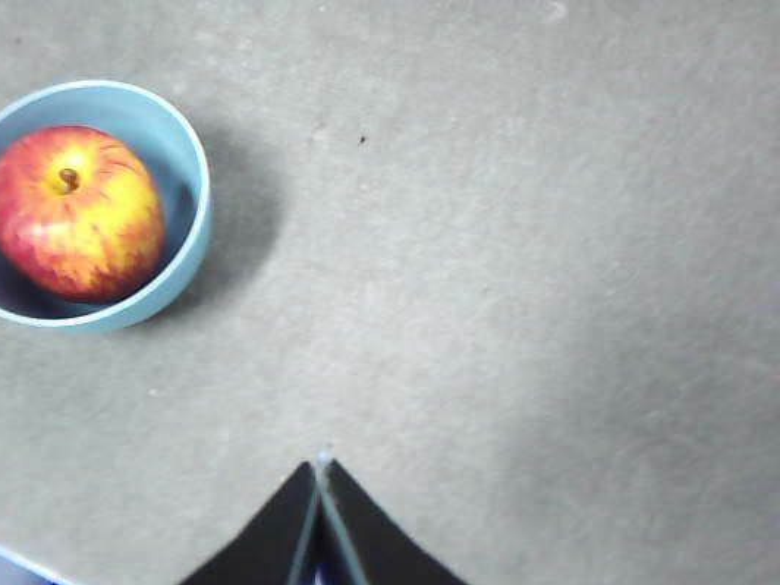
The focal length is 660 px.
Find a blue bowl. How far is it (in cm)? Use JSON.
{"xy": [123, 110], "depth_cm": 31.7}
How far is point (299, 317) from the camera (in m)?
0.323
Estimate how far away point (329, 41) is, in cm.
37.0
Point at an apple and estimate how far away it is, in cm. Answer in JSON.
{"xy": [74, 216], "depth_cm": 27.3}
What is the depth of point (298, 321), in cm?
32.3
